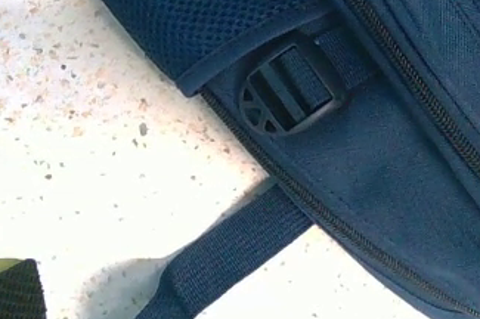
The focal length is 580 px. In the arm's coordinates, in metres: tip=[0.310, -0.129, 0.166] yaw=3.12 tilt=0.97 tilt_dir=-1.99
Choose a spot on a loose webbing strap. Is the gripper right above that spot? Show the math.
Loose webbing strap: at (177, 297)
Spot straight below the gripper: (123, 303)
Offset right in the picture ≈ 0.019 m
Offset up in the picture ≈ 0.002 m
Picture right, in the arm's axes = (cos(yaw), sin(yaw)) = (cos(3.12), sin(3.12)) = (-1.000, 0.022)
Picture up, in the arm's axes = (-sin(yaw), cos(yaw)) = (-0.022, -1.000)
Move = offset right × picture right + offset up × picture up = 0.019 × (-1.000, 0.022) + 0.002 × (-0.022, -1.000) = (-0.019, -0.002) m
New position = tip + move = (0.310, -0.129) + (-0.019, -0.002) = (0.291, -0.131) m
Length of the move = √((-0.019)² + (-0.002)²) = 0.019 m
Lined up (within 0.02 m)? 0.019 < 0.02, so yes
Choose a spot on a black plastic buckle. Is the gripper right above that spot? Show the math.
Black plastic buckle: at (287, 89)
Spot straight below the gripper: (123, 303)
Offset right in the picture ≈ 0.042 m
Offset up in the picture ≈ 0.079 m
Picture right, in the arm's axes = (cos(yaw), sin(yaw)) = (cos(3.12), sin(3.12)) = (-1.000, 0.022)
Picture up, in the arm's axes = (-sin(yaw), cos(yaw)) = (-0.022, -1.000)
Move = offset right × picture right + offset up × picture up = 0.042 × (-1.000, 0.022) + 0.079 × (-0.022, -1.000) = (-0.044, -0.078) m
New position = tip + move = (0.310, -0.129) + (-0.044, -0.078) = (0.266, -0.207) m
Length of the move = √((-0.044)² + (-0.078)²) = 0.090 m
Lined up (within 0.02 m)? 0.090 ≥ 0.02, so no
